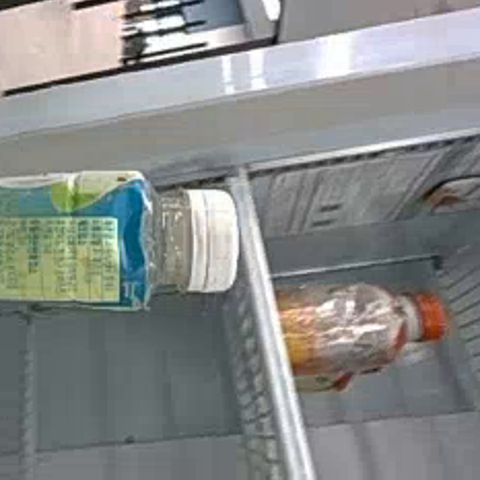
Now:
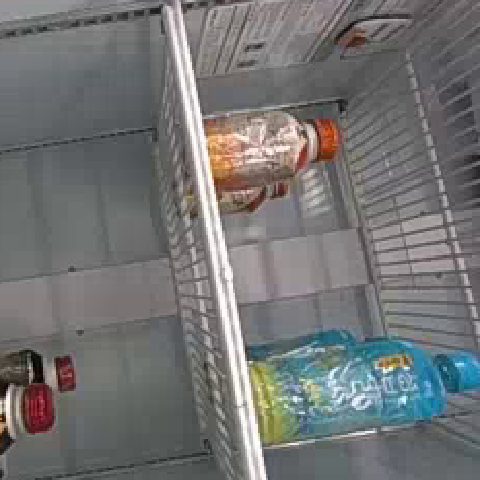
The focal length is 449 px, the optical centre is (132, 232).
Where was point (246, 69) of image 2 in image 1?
[322, 227]
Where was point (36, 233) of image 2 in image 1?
[93, 395]
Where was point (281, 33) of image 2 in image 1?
[359, 194]
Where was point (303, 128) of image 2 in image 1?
[400, 304]
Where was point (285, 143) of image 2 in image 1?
[377, 321]
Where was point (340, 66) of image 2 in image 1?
[432, 224]
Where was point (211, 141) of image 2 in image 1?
[286, 319]
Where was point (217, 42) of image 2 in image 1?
[287, 204]
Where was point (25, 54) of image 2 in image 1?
hidden
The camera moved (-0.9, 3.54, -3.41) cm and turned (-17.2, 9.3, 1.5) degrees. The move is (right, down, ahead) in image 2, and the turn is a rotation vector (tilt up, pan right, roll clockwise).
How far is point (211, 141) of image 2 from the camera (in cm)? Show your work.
Match in image 1: (286, 319)
Lens distortion: small
Without the rotation = (286, 319) rotated by (17.2, -9.3, -1.5) degrees = (207, 179)
Shift in y = 179 - 141 = 38 px
Pixels from centre = 179 - 232 = -53 px
Depth = (focal length * move down - pixels from centre * move ahead) / shift = (449 * 3.54 - (-53) * (-3.41)) / 38 = (1589.46 - 180.73) / 38 = 1408.73 / 38 = 37.1 cm
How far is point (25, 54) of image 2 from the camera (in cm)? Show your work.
Match in image 1: hidden, so can't triangulate
Depth ~ 42.3 cm
